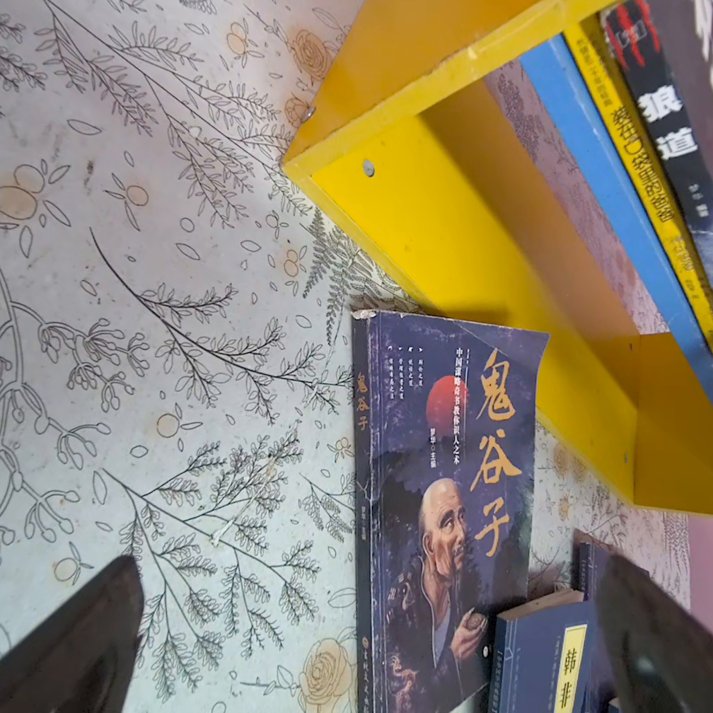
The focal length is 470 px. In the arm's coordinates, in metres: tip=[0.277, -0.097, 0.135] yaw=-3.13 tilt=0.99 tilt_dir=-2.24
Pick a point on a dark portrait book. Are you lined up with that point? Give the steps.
Dark portrait book: pixel (446, 378)
Where the gripper would land if it went straight down: (137, 516)
Error right in the picture ≈ 0.168 m
Error up in the picture ≈ 0.060 m
Picture right, in the arm's axes = (cos(yaw), sin(yaw)) = (cos(-3.13), sin(-3.13)) = (-1.000, -0.012)
Picture up, in the arm's axes = (-sin(yaw), cos(yaw)) = (0.012, -1.000)
Move = error right * picture right + error up * picture up = 0.168 * (-1.000, -0.012) + 0.060 * (0.012, -1.000) = (-0.167, -0.062) m
New position = tip + move = (0.277, -0.097) + (-0.167, -0.062) = (0.110, -0.159) m
Length of the move = sqrt((-0.167)^2 + (-0.062)^2) = 0.178 m
Lined up (within 0.02 m)? 0.178 >= 0.02, so no
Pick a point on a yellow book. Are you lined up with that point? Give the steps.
Yellow book: pixel (612, 95)
Where the gripper would land if it went straight down: (137, 516)
Error right in the picture ≈ 0.090 m
Error up in the picture ≈ 0.135 m
Picture right, in the arm's axes = (cos(yaw), sin(yaw)) = (cos(-3.13), sin(-3.13)) = (-1.000, -0.012)
Picture up, in the arm's axes = (-sin(yaw), cos(yaw)) = (0.012, -1.000)
Move = error right * picture right + error up * picture up = 0.090 * (-1.000, -0.012) + 0.135 * (0.012, -1.000) = (-0.088, -0.136) m
New position = tip + move = (0.277, -0.097) + (-0.088, -0.136) = (0.189, -0.233) m
Length of the move = sqrt((-0.088)^2 + (-0.136)^2) = 0.162 m
Lined up (within 0.02 m)? 0.162 >= 0.02, so no
